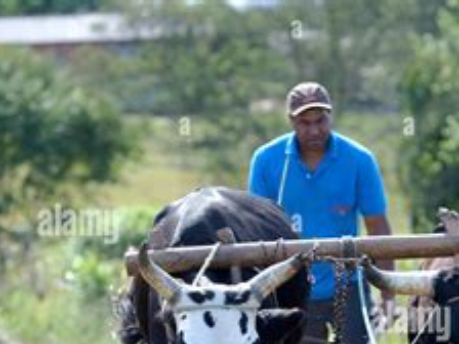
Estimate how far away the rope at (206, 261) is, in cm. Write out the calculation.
Endpoints: (218, 241), (197, 285)
Real size ≈ 23.0 cm
Size in the image = √((218 - 197)² + (285 - 241)²) = 49 px
Focal length ≈ 3180 px
Distance = focal length × real size / size in the image = 3180 × 23.0 / 49 = 1492.7 cm
